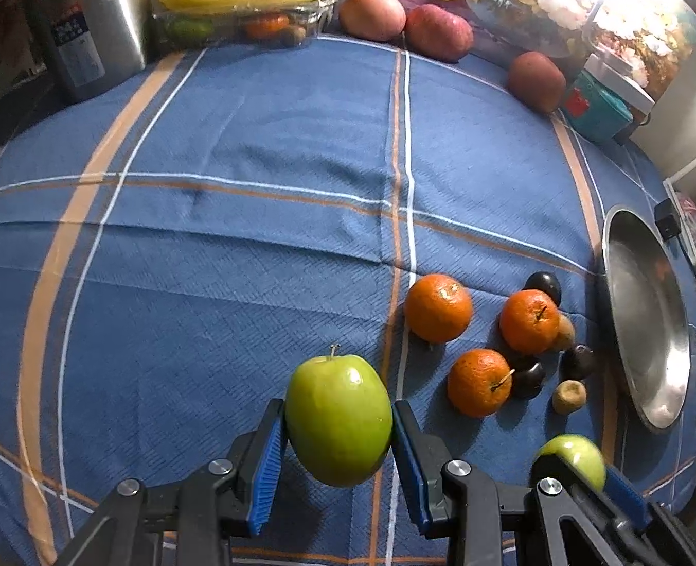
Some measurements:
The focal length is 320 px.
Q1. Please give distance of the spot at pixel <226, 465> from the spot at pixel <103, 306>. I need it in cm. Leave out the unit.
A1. 13.7

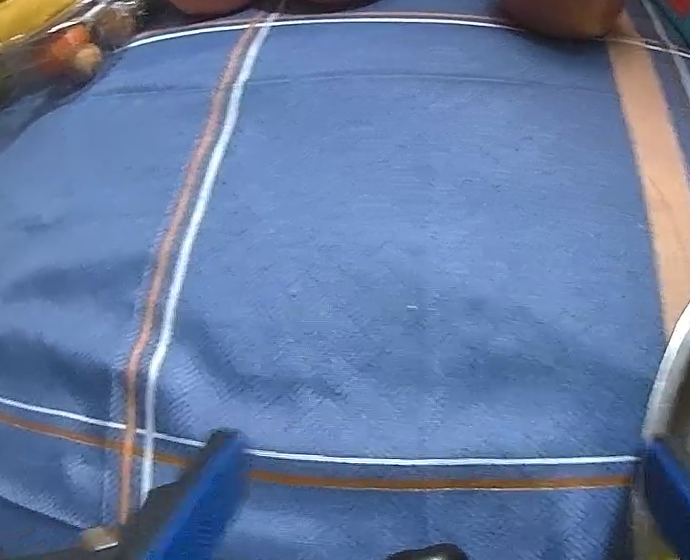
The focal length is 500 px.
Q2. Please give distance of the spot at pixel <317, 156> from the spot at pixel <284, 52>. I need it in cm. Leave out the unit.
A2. 7.9

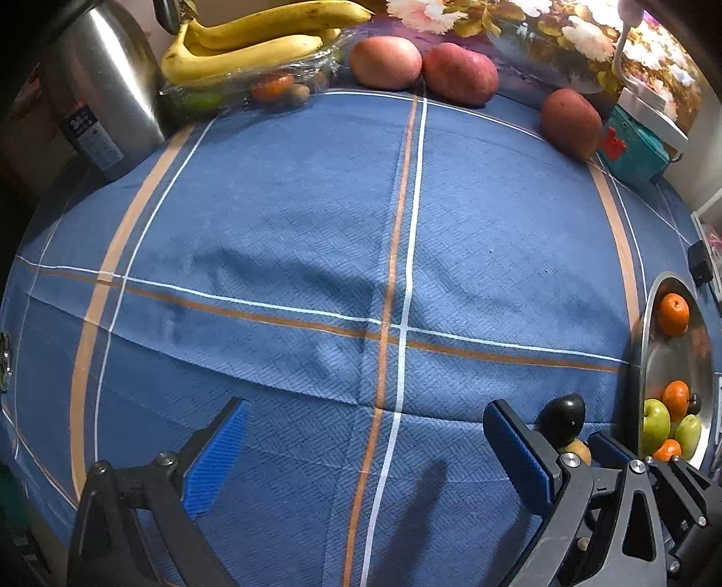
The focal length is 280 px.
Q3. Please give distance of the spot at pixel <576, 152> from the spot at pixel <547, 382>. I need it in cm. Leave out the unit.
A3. 24.3

